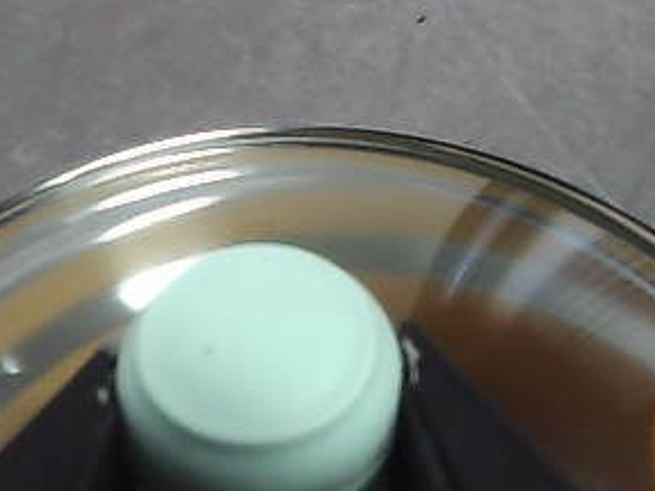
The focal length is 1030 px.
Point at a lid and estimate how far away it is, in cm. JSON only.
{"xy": [642, 377], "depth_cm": 15.4}
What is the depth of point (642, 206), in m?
0.375
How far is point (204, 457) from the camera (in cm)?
10.0
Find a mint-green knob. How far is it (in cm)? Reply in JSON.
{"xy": [261, 361], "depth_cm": 10.6}
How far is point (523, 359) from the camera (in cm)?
15.7
